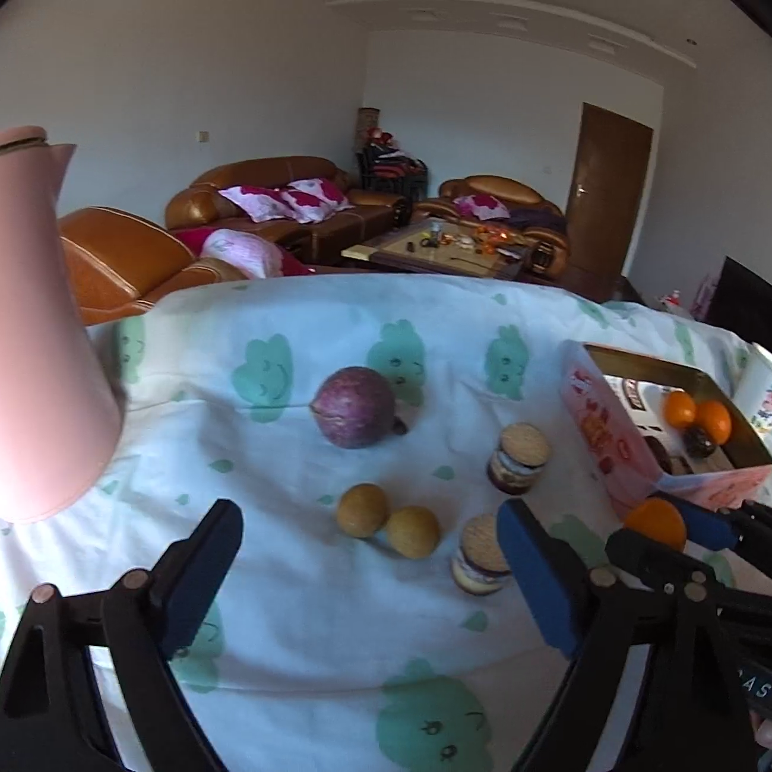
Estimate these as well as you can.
Prompt: Which of the purple fruit located at (354, 405) and the tan fruit located at (364, 505) is at the front, depth-wise?
Response: The tan fruit.

Prompt: Determine whether the purple fruit located at (354, 405) is narrower than 70 millimeters.
Response: Yes.

Prompt: How much is the width of the tan fruit located at (364, 505)? (in mm)
Response: About 25 millimeters.

